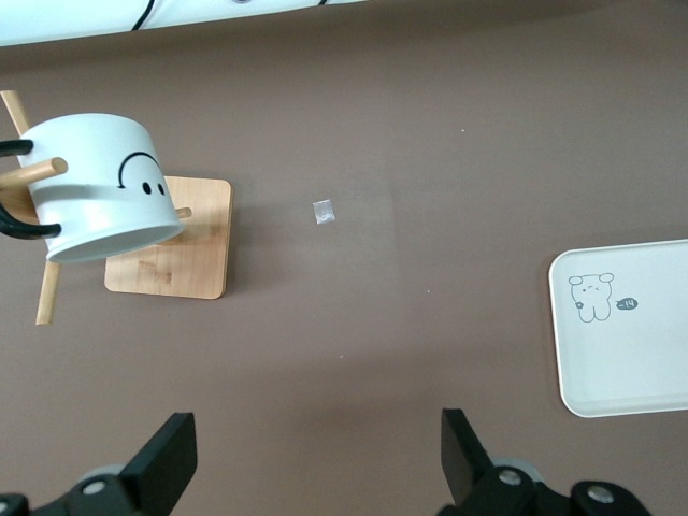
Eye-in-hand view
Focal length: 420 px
The distance from the fingertips to the cup is 8.3 inches.
The TCP, moving up or down in the tool frame to center on the small pale scrap, needs to go 3.8 inches up.
Laterally, the black handle lies away from the gripper tips by 7.5 inches left.
